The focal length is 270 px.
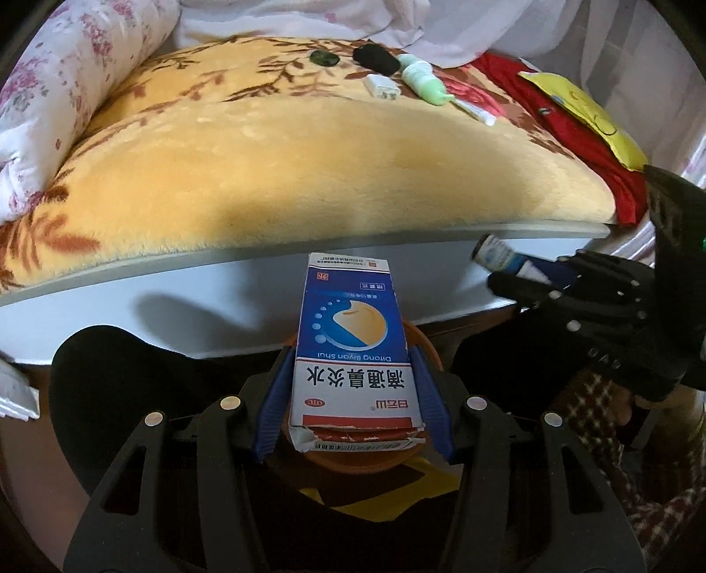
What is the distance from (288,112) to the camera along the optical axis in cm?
20.8

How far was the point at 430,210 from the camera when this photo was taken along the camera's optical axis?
21.3cm

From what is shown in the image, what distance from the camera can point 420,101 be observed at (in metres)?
0.34

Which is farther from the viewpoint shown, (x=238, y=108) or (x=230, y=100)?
(x=230, y=100)

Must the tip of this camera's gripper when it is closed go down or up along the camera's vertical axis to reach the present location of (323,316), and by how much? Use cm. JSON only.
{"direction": "up", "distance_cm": 2.1}

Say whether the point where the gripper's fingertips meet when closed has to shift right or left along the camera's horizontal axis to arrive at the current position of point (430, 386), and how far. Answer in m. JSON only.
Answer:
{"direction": "right", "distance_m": 0.026}

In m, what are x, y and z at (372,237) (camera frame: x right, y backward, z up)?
(0.014, -0.221, 0.040)

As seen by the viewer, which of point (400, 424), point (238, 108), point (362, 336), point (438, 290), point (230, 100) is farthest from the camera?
point (438, 290)

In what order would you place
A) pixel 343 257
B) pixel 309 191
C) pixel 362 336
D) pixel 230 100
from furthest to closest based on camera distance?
1. pixel 230 100
2. pixel 309 191
3. pixel 343 257
4. pixel 362 336

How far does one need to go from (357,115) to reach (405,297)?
311 millimetres

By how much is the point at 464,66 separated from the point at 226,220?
77.2 cm

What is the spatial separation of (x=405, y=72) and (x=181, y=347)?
0.62 m

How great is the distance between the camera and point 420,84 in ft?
1.10

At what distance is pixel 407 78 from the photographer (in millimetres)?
347

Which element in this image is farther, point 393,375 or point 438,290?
point 438,290

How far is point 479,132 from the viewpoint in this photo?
0.26 metres

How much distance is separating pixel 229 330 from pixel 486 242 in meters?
0.38

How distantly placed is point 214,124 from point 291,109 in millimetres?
74

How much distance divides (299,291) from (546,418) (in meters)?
0.32

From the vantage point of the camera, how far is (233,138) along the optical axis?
0.17 meters

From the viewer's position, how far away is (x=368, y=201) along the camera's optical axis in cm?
19.5

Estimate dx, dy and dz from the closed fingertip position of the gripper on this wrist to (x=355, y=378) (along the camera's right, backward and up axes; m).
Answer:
(0.000, 0.027, -0.002)

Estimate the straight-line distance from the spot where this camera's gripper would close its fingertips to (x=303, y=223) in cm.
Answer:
10.5

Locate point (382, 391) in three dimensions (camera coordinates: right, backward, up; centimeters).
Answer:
(1.1, -10.0, -4.1)

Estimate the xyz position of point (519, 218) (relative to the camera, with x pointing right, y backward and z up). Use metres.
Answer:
(0.175, -0.247, 0.073)

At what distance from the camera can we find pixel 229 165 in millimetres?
161

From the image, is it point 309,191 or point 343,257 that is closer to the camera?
point 343,257
